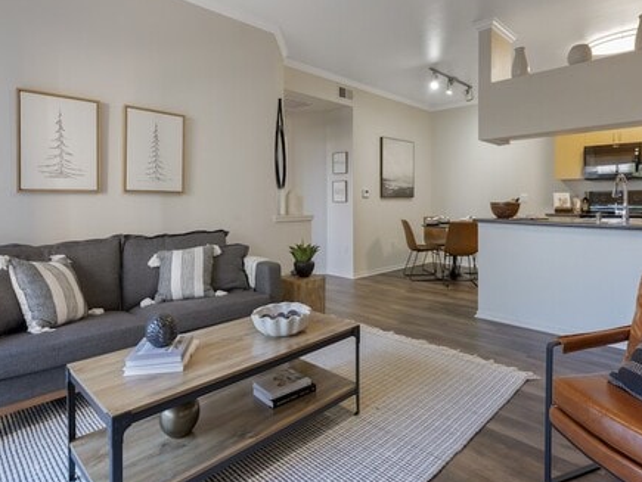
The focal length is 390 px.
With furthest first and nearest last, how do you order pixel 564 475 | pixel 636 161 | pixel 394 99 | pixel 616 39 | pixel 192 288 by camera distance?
pixel 394 99 → pixel 636 161 → pixel 616 39 → pixel 192 288 → pixel 564 475

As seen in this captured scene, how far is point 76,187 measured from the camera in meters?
2.86

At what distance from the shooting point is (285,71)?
4.58 metres

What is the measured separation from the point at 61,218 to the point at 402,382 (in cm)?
252

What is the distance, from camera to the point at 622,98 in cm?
278

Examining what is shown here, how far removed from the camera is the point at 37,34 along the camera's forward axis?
8.64 feet

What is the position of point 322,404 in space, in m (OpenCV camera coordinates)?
(0.02, 0.77, 1.98)

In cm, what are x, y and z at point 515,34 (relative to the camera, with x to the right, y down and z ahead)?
(198, -210, 363)

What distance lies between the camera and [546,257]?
3333mm

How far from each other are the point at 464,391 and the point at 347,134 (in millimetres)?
3977

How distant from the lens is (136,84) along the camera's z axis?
10.0ft

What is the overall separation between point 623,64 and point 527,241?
161 cm

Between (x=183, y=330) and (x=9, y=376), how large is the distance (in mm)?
816

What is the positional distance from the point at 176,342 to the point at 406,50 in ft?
12.7

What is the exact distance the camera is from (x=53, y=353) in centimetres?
213

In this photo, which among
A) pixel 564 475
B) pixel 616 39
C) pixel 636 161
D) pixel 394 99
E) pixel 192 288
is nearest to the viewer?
pixel 564 475

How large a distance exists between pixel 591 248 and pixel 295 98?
146 inches

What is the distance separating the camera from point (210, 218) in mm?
3592

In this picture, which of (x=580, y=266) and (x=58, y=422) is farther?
(x=580, y=266)

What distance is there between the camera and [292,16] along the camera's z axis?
350cm

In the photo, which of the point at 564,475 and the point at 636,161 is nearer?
the point at 564,475

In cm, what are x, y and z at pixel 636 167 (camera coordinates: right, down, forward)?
(399, -93, 454)

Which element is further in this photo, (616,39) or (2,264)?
(616,39)
